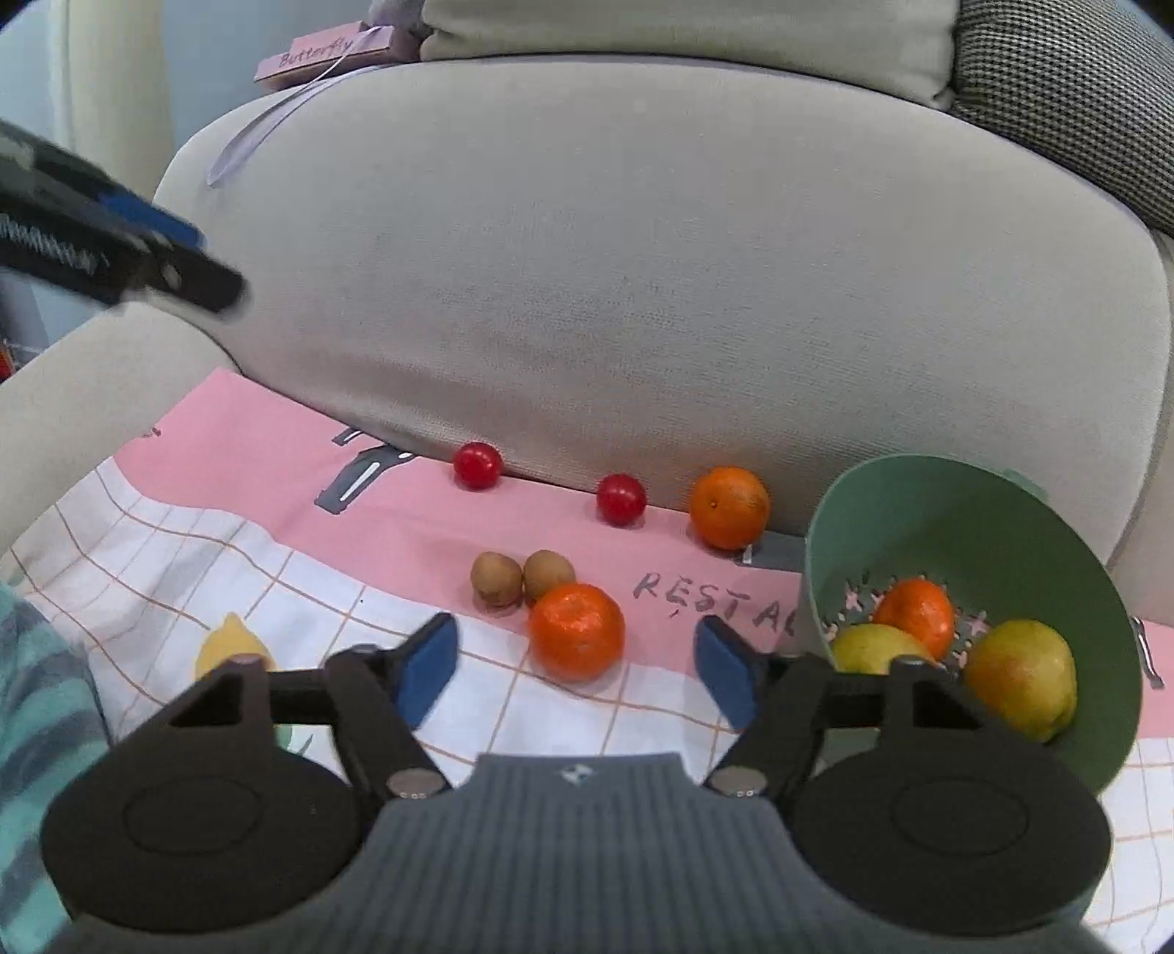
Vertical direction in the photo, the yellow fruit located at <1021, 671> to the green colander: up.
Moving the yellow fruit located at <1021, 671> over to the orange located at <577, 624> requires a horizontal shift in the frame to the left.
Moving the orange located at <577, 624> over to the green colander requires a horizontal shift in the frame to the right.
